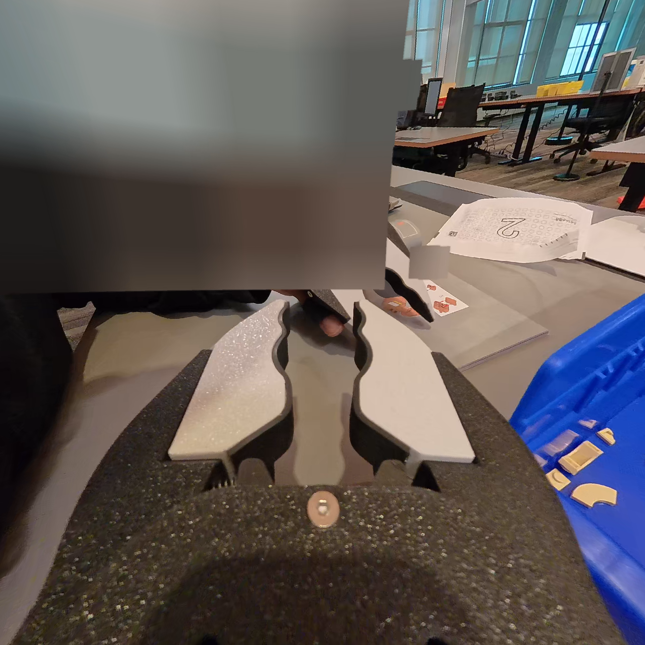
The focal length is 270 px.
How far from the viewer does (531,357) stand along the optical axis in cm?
21.8

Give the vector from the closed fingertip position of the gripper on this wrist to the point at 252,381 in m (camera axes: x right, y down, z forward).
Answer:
(-0.021, 0.027, -0.063)

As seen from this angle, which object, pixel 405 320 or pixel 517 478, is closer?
pixel 517 478

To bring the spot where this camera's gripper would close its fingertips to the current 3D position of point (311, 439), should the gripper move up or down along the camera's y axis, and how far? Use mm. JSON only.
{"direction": "down", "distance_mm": 91}

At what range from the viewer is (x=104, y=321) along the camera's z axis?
0.34m

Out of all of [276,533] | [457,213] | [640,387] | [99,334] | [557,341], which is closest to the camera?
[276,533]

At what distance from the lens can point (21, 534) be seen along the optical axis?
6.36 inches

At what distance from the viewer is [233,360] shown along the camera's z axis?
0.290ft

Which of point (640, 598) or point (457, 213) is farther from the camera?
point (457, 213)

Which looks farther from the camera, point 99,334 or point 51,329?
point 99,334

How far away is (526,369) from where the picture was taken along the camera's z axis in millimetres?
210

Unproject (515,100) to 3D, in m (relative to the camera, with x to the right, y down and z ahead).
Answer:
(2.436, -2.805, 3.416)

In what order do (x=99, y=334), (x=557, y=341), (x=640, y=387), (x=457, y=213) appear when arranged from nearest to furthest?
(x=640, y=387), (x=557, y=341), (x=99, y=334), (x=457, y=213)

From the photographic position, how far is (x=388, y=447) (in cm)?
6.7

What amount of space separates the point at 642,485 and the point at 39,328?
1.407 ft

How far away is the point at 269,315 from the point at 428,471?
78 millimetres

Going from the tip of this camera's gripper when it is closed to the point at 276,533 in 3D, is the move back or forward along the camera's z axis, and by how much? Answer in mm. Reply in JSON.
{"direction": "back", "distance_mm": 98}

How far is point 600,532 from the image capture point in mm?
93

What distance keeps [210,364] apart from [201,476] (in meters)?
0.04

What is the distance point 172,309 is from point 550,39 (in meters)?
8.25

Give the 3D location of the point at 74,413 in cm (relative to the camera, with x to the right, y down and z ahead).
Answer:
(-21.1, 7.7, 23.0)

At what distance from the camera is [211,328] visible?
0.30 m

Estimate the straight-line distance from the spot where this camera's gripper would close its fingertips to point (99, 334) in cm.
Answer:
31.4

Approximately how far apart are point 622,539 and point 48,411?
1.259ft

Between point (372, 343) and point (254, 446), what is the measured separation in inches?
2.04

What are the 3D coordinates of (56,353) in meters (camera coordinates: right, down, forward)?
(-0.247, 0.029, 0.252)

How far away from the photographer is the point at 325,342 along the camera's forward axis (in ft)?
0.86
